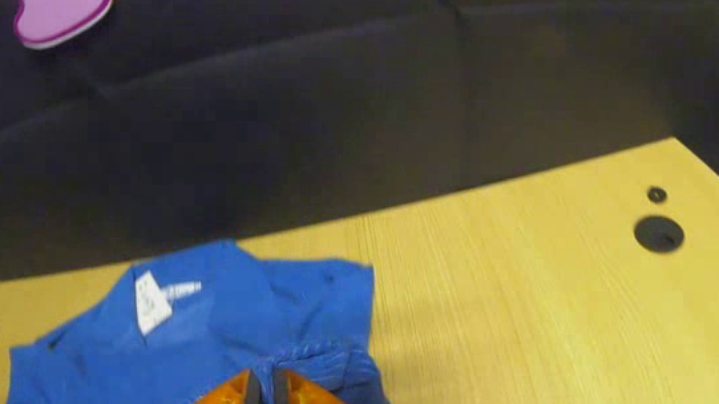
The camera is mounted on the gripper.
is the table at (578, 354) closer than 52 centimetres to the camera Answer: Yep.
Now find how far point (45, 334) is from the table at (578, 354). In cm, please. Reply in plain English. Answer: The distance is about 56.0 centimetres.
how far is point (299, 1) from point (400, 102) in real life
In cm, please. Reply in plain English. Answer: approx 14.1 centimetres
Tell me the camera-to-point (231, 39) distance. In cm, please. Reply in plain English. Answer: It's roughly 31.7 centimetres from the lens.
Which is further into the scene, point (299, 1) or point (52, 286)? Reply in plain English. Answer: Probably point (52, 286).
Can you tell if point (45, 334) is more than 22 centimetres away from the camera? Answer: Yep.
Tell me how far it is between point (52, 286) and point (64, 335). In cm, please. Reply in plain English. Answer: 14.2 centimetres or so.
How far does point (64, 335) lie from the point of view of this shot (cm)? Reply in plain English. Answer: Looks like 38.3 centimetres.
